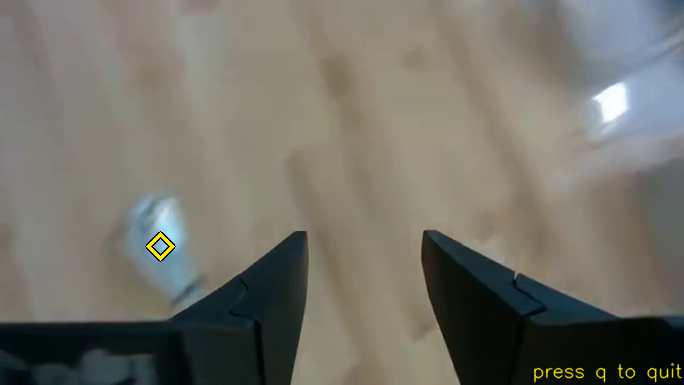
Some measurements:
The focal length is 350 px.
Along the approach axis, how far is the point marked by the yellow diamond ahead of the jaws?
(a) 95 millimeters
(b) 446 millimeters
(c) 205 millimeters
(a) 95 millimeters
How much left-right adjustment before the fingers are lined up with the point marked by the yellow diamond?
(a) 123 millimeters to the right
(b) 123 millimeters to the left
(b) 123 millimeters to the left
